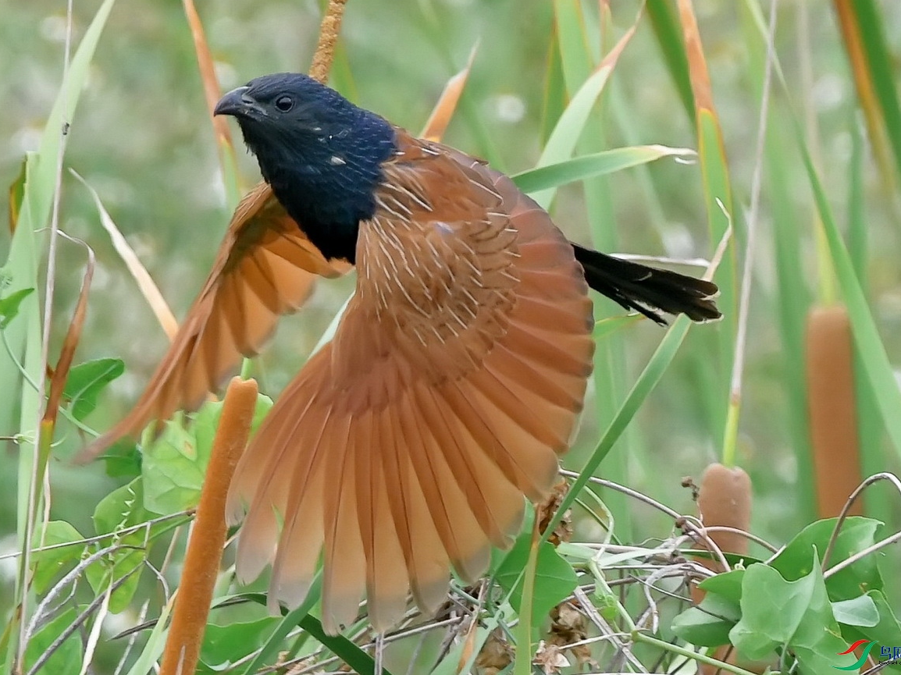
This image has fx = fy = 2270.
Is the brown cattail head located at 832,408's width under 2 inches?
yes
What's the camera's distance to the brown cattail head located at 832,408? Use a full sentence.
The distance between the lens and the brown cattail head located at 832,408 is 36.0 inches.
